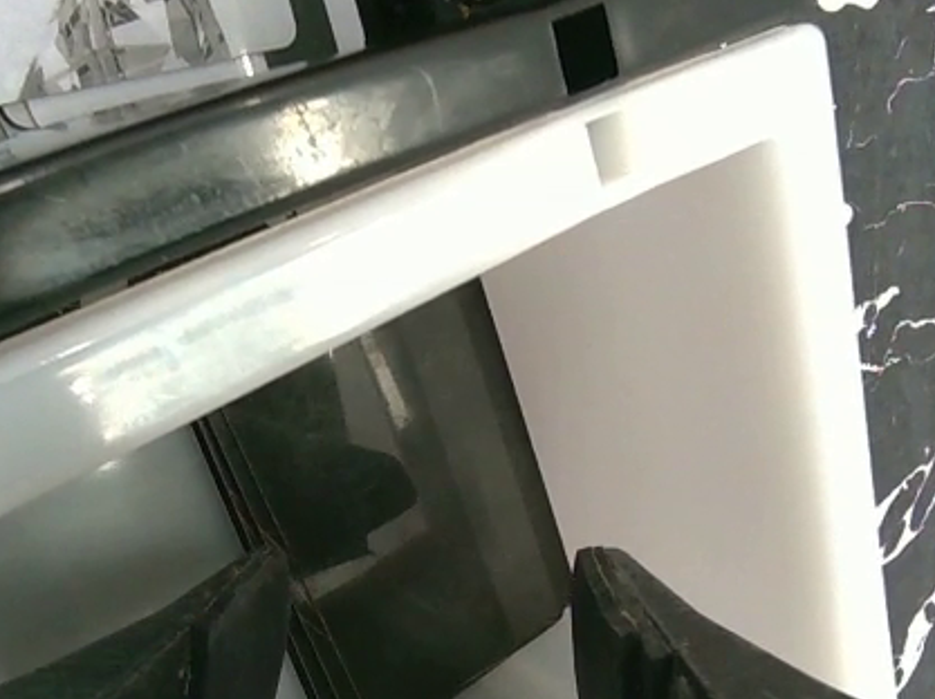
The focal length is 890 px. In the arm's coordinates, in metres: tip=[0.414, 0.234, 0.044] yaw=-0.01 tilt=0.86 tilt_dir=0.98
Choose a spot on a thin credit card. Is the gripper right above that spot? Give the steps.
Thin credit card: at (10, 5)
Where the gripper would land: (378, 535)
Error right in the image ≈ -0.056 m
Error up in the image ≈ 0.081 m
Image right, in the arm's axes = (cos(yaw), sin(yaw)) = (cos(-0.01), sin(-0.01)) = (1.000, -0.010)
Image up, in the arm's axes = (-sin(yaw), cos(yaw)) = (0.010, 1.000)
Move = error right * image right + error up * image up = -0.056 * (1.000, -0.010) + 0.081 * (0.010, 1.000) = (-0.055, 0.082) m
Goal = tip + move = (0.414, 0.234) + (-0.055, 0.082) = (0.359, 0.316) m
Length of the move = sqrt((-0.055)^2 + 0.082^2) = 0.099 m
Lined up (within 0.02 m)? 0.099 >= 0.02, so no
